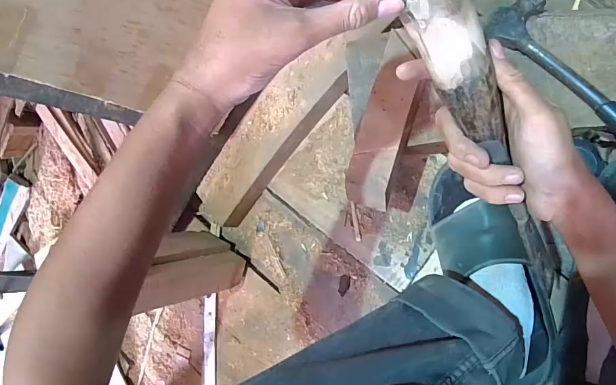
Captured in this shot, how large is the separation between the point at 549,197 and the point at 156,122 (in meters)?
0.25

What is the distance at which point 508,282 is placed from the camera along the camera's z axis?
0.36 metres

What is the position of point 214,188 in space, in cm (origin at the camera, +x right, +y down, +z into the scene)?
(-14.2, -1.0, 62.1)

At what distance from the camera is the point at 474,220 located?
0.40 metres

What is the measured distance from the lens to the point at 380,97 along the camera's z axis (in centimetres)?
43.4

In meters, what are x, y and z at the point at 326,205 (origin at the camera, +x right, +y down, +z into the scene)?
(0.026, 0.018, 0.567)

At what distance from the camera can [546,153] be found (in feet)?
0.75

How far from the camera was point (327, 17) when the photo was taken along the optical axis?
214 millimetres

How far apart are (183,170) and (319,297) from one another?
1.201 feet

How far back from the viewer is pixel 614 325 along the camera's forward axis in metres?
0.22

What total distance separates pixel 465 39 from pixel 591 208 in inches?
5.37

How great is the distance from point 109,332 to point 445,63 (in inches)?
10.01

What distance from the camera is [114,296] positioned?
217mm

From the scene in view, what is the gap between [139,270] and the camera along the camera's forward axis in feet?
0.77

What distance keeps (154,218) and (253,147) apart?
368mm

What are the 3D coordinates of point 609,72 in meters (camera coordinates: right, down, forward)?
(0.291, -0.140, 0.334)

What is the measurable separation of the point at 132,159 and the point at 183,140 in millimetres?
32

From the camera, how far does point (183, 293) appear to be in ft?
1.62
